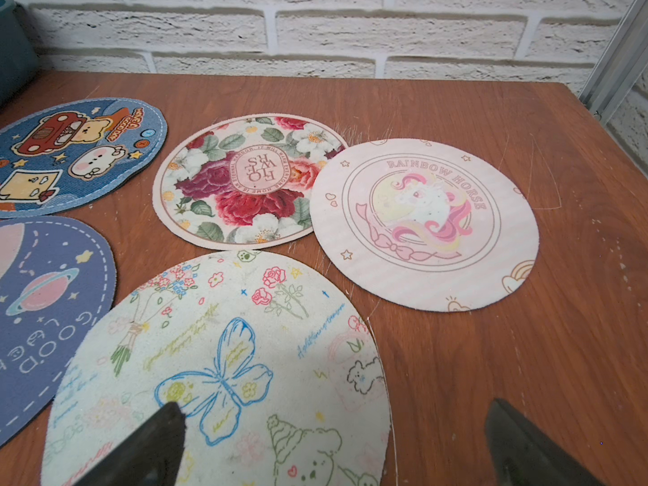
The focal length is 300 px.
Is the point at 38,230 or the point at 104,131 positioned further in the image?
the point at 104,131

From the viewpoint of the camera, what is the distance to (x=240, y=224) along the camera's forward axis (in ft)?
0.773

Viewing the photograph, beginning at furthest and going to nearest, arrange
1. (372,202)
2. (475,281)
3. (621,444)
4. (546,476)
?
(372,202) → (475,281) → (621,444) → (546,476)

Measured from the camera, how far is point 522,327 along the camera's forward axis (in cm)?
17.6

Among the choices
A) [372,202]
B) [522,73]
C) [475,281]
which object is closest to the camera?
[475,281]

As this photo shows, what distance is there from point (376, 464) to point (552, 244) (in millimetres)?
185

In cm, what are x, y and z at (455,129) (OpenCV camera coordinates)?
(13.4, -10.7, 30.2)

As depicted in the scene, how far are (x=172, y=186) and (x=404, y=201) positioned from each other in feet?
0.643

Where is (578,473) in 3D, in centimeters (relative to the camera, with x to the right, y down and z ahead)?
(5.4, 4.6, 6.1)

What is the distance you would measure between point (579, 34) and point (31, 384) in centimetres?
58.2

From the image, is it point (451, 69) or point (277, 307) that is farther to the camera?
point (451, 69)

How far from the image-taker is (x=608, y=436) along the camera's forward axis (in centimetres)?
14.1

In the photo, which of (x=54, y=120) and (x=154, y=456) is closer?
(x=154, y=456)

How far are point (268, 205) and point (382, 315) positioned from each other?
0.406 ft

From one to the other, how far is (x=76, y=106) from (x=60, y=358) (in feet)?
0.981

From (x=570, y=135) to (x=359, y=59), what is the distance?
24.9 cm

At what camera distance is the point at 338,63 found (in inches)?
15.14

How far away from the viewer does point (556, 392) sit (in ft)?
0.506

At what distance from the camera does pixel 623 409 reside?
148 mm

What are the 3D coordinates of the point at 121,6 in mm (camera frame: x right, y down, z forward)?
(-227, -250, 355)

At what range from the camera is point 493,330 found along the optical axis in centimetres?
17.6

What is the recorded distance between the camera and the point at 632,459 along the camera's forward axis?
0.444 ft

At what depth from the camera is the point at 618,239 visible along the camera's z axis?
0.212m
